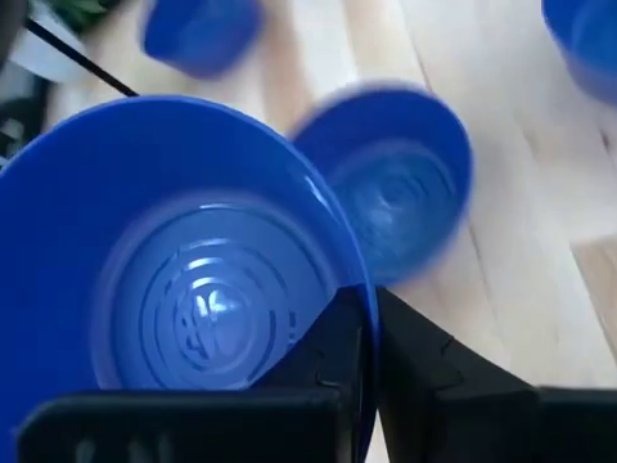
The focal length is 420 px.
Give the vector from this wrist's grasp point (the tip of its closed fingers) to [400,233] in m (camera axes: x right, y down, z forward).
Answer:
(0.042, -0.019, 0.146)

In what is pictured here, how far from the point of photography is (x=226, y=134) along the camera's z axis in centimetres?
11.5

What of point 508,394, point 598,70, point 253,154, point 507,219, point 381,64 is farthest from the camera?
point 381,64

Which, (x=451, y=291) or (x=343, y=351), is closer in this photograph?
(x=343, y=351)

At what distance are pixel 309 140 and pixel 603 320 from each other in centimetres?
18.7

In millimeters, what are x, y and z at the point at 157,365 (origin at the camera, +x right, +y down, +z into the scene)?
(-49, 43, 136)

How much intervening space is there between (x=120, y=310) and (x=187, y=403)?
11.8 cm

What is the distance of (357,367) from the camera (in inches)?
2.62

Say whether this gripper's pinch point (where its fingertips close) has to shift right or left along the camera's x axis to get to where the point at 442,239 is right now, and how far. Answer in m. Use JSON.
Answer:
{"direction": "right", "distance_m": 0.053}

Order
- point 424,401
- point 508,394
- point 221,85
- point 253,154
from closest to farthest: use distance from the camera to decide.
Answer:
point 508,394 < point 424,401 < point 253,154 < point 221,85

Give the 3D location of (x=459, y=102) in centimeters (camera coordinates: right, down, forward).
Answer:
(9.7, -8.3, 26.4)

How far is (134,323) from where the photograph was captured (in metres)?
0.139

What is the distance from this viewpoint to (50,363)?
0.131 metres

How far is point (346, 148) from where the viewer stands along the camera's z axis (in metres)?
0.278

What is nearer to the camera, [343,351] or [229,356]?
[343,351]

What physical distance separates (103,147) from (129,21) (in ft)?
1.637

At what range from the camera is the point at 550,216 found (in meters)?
0.215

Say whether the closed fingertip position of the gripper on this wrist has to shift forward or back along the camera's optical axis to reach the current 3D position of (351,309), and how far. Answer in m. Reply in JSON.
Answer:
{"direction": "back", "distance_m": 0.020}

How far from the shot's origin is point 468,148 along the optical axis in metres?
0.202

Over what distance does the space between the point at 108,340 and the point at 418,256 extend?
0.168 m

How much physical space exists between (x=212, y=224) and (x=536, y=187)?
7.11 inches

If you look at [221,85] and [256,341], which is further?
[221,85]

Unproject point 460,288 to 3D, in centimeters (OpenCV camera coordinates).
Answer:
(8.5, 3.2, 22.7)

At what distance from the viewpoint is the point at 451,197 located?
244 mm

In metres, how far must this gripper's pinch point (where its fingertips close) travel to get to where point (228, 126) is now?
0.060

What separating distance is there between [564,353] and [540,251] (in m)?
0.052

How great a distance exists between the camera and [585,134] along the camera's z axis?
219 millimetres
